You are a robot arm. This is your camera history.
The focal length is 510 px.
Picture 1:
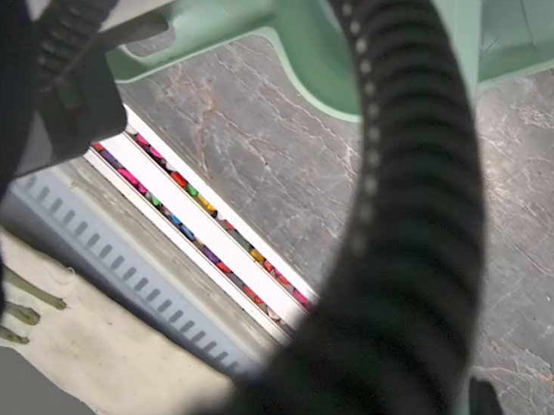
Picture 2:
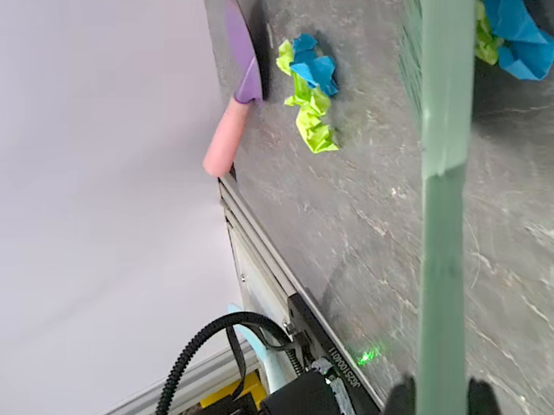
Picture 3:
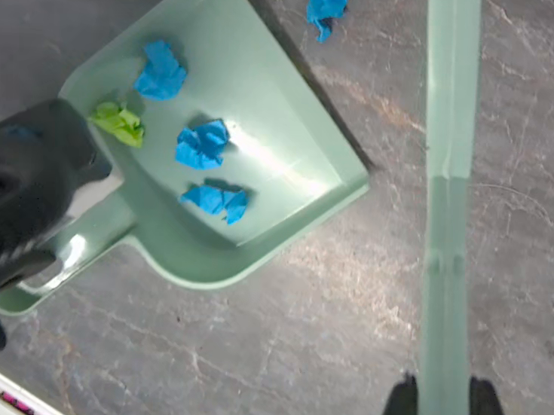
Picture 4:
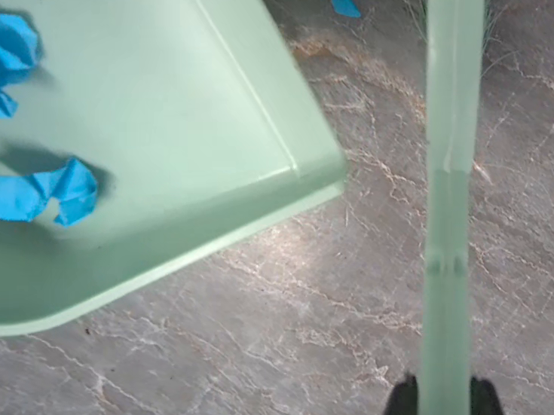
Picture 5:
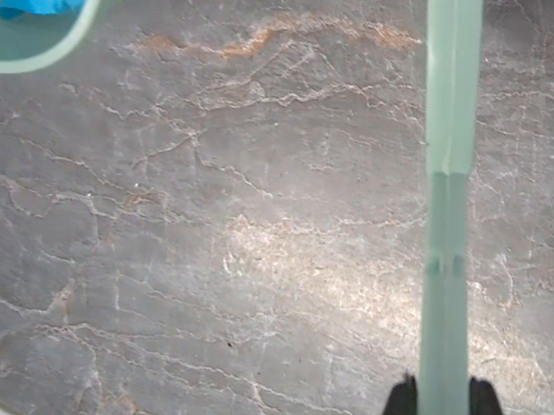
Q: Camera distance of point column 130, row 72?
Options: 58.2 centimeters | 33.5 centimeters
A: 33.5 centimeters
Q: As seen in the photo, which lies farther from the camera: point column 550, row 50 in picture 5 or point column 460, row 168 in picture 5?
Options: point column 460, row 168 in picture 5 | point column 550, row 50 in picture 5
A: point column 550, row 50 in picture 5
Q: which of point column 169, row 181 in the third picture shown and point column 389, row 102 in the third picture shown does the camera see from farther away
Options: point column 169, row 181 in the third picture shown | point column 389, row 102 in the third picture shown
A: point column 169, row 181 in the third picture shown
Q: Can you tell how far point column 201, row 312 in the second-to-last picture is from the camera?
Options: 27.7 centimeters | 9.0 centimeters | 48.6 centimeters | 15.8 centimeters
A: 27.7 centimeters
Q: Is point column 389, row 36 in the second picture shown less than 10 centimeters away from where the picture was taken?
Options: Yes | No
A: No
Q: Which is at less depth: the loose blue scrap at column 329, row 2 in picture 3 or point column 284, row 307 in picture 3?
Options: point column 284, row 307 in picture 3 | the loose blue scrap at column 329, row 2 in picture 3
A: the loose blue scrap at column 329, row 2 in picture 3
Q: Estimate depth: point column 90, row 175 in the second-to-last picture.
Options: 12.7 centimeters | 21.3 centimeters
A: 21.3 centimeters
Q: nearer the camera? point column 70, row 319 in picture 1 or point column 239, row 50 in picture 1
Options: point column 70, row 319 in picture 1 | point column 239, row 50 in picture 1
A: point column 239, row 50 in picture 1
